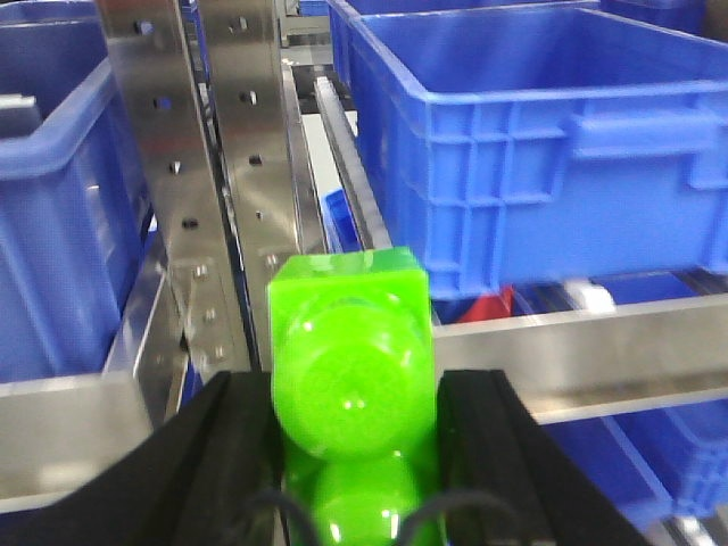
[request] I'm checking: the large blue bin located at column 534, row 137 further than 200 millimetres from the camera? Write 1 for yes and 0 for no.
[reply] 1
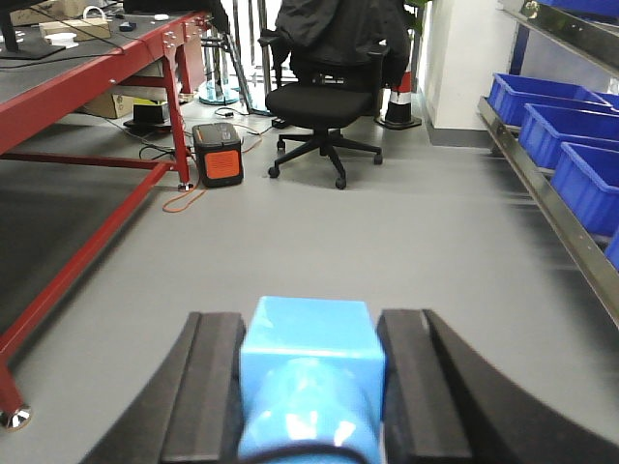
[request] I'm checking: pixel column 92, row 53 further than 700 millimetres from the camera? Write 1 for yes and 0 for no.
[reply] 1
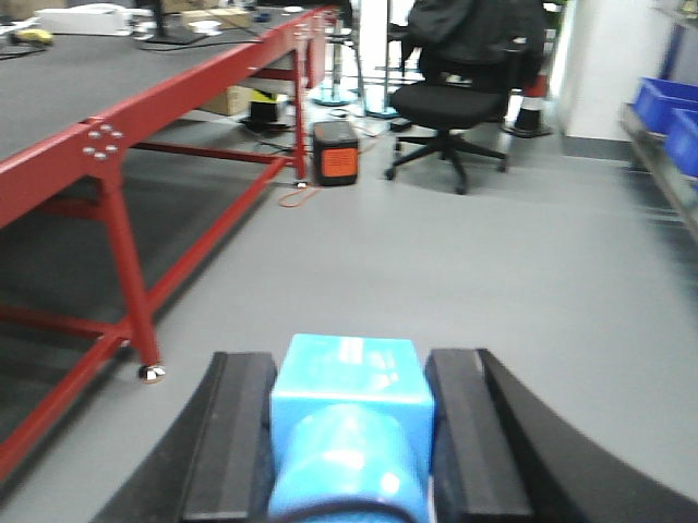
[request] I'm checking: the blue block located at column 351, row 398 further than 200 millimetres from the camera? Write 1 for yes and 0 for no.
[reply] 0
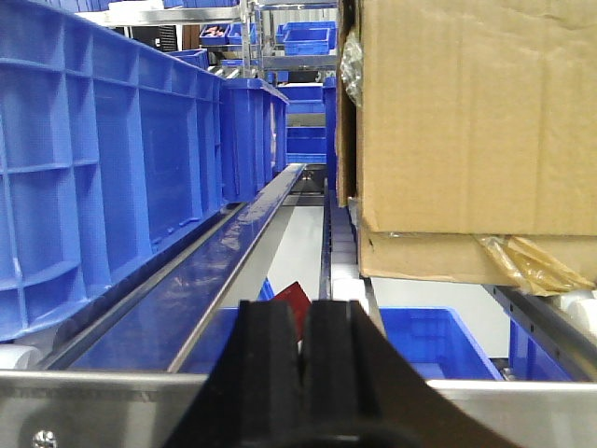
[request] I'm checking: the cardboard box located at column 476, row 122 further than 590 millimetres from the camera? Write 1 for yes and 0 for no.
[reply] 0
